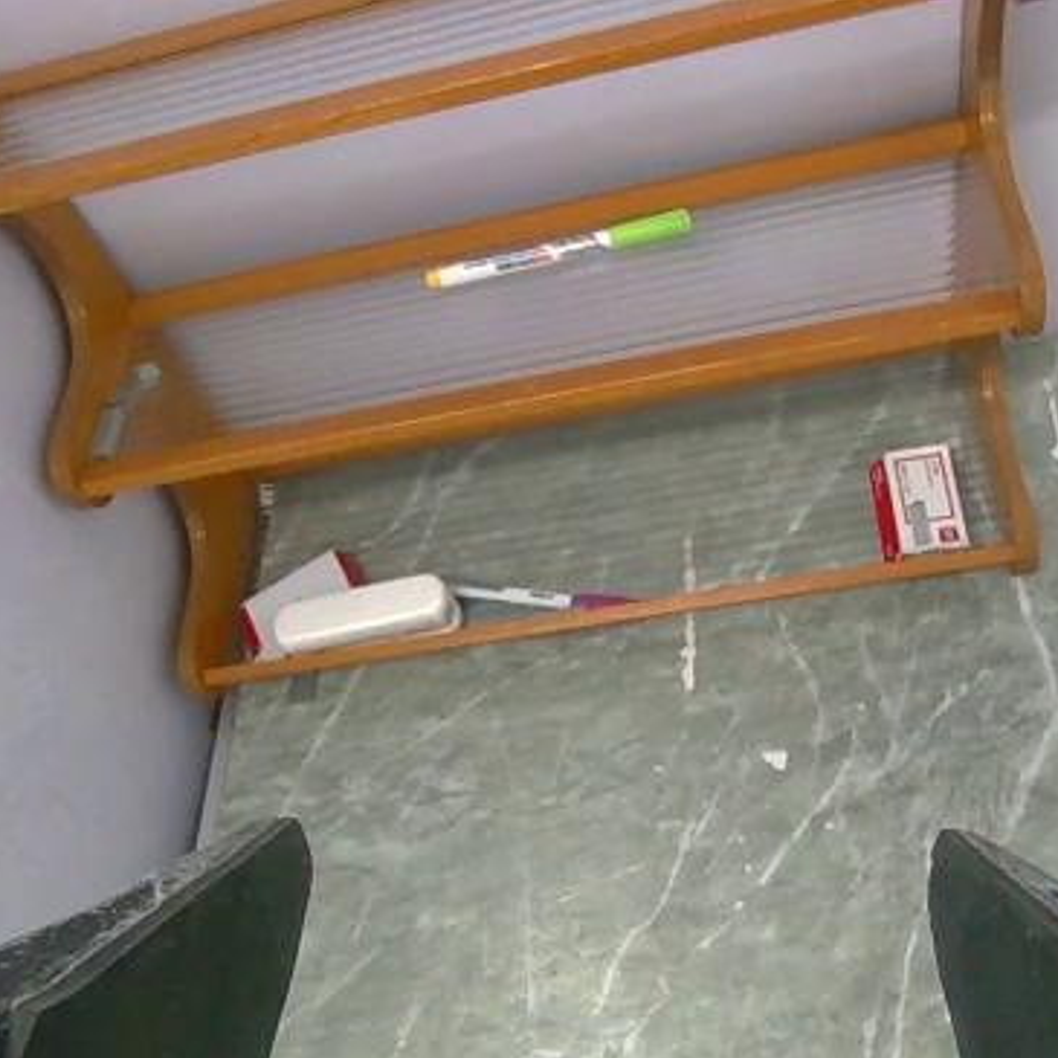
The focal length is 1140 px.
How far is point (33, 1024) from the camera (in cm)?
7.9
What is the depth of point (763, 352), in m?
0.531
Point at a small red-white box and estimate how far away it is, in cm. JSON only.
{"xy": [920, 500], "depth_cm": 63.2}
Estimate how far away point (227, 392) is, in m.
0.707
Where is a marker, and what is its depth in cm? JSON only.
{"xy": [555, 253], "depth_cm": 59.6}
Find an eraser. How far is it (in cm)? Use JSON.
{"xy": [363, 613], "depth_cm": 65.8}
